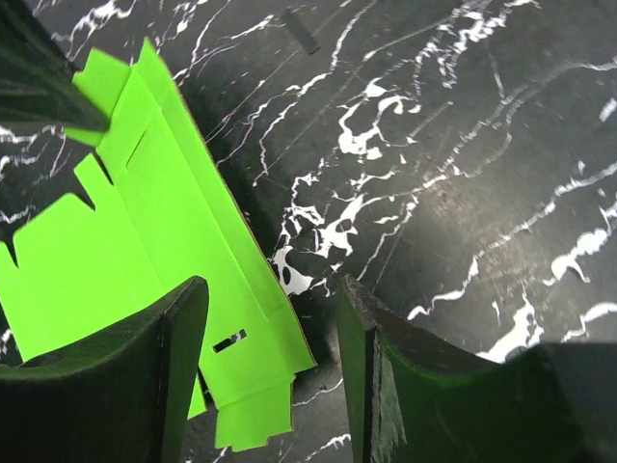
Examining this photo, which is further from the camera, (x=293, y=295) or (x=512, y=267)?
(x=293, y=295)

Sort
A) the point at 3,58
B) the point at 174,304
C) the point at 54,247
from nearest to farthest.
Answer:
the point at 174,304 → the point at 3,58 → the point at 54,247

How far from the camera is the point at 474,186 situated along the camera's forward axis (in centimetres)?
21.1

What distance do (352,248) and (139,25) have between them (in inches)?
7.90

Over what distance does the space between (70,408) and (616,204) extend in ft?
0.736

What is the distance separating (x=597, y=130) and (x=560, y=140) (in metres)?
0.015

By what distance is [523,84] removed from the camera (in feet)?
0.675

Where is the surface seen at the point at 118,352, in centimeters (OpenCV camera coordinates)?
(-3.6, 2.3, 7.6)

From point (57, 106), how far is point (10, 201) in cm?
11.5

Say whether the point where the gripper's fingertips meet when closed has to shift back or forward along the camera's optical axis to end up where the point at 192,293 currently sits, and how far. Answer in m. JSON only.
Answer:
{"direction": "back", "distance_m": 0.027}

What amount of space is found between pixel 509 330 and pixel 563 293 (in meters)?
0.029

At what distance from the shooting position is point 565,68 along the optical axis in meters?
0.201

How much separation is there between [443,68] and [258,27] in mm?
109

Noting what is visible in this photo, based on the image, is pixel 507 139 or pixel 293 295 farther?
pixel 293 295

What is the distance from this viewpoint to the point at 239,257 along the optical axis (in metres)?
0.201

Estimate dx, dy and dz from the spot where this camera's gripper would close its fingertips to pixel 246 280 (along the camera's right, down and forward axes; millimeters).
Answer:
(-16, 4, 54)

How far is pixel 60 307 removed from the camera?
279mm

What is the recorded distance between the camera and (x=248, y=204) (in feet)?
0.799

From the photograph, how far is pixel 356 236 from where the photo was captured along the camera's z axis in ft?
0.741

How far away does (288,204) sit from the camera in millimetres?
237

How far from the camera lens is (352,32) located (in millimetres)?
229

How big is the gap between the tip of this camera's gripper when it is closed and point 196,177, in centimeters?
8.7

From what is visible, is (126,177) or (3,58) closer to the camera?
(3,58)

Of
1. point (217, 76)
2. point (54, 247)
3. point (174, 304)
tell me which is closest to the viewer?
point (174, 304)

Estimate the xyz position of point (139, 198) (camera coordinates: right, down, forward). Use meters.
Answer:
(-0.102, -0.020, 0.248)

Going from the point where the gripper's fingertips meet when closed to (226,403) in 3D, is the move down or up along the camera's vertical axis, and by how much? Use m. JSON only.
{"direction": "down", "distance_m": 0.079}

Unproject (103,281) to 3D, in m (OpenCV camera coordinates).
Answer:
(-0.136, 0.033, 0.270)
